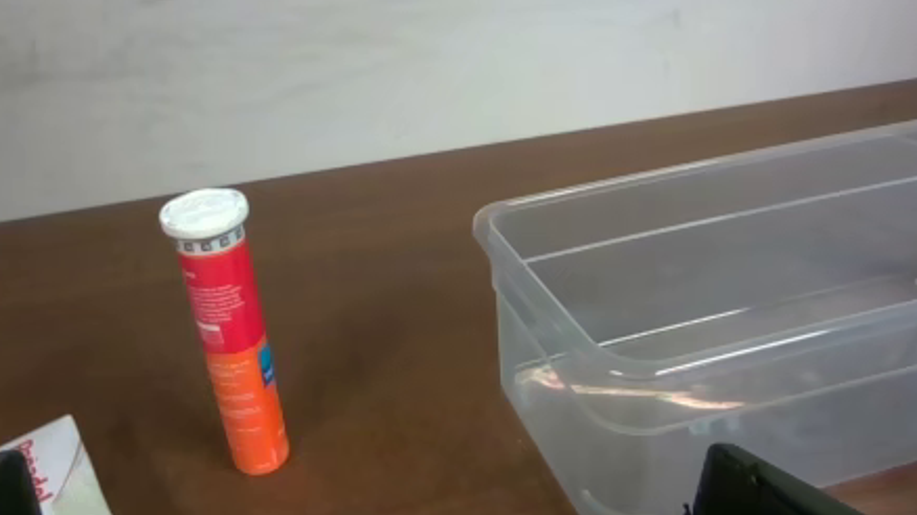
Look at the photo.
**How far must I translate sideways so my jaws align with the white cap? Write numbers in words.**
Left six centimetres

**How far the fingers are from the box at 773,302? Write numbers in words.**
Thirty-eight centimetres

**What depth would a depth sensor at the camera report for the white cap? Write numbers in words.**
Twenty-seven centimetres

